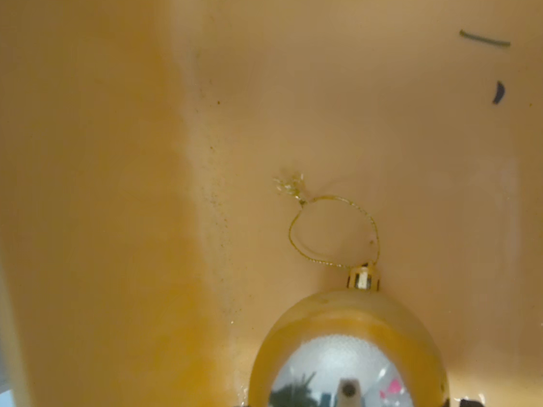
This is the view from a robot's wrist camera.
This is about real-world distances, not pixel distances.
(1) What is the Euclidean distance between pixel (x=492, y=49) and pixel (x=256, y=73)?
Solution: 8.3 cm
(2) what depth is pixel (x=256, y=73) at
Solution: 13.1 cm
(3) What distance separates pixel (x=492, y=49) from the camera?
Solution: 10.3 cm
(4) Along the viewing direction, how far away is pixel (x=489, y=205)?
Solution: 10.3 cm
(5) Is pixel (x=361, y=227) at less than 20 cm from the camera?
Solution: yes
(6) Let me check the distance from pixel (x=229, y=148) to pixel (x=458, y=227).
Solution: 9.1 cm
